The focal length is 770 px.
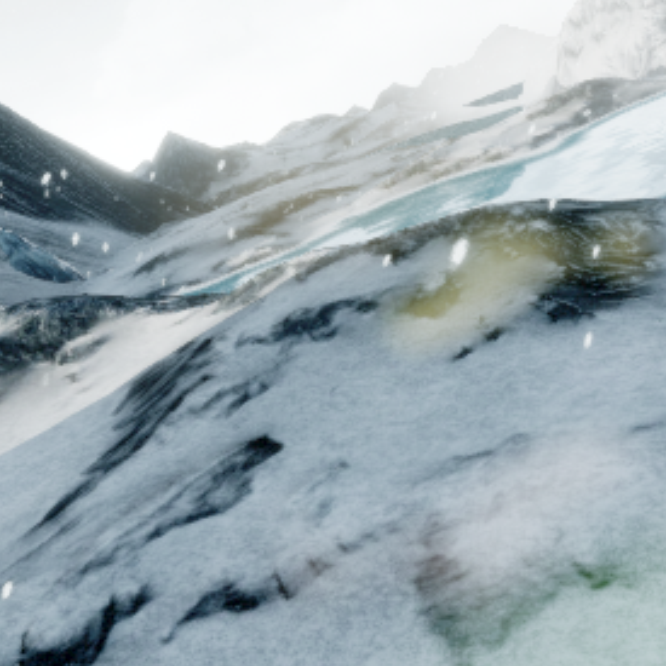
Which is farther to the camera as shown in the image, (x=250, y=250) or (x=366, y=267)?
(x=250, y=250)

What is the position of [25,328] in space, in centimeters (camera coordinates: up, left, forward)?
(2, 374, 1087)

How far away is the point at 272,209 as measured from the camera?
20.4 meters

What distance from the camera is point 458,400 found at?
476 centimetres

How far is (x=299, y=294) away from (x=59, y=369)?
3.48 metres

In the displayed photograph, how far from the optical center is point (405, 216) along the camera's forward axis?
16.0 metres

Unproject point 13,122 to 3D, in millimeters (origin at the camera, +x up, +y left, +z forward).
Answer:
(7232, 10690, 30609)

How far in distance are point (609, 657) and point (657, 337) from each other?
2621mm

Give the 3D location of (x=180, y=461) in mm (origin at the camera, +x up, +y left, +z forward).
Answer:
(-862, 955, 5396)

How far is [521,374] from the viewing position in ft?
15.7

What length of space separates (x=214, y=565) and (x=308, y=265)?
484 cm

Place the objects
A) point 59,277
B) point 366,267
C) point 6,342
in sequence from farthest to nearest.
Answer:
1. point 59,277
2. point 6,342
3. point 366,267

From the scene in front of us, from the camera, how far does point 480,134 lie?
64.9ft

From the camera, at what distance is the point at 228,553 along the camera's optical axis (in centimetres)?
406

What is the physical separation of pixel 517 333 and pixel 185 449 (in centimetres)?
242

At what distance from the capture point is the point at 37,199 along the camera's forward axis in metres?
27.3

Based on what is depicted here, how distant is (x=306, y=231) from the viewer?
58.5ft

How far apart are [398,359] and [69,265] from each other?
1885 centimetres

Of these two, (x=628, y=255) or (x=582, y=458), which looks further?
(x=628, y=255)

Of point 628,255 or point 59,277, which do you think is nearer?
point 628,255

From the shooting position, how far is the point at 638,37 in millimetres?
21792

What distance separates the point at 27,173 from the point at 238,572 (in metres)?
27.0

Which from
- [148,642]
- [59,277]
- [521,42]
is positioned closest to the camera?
[148,642]
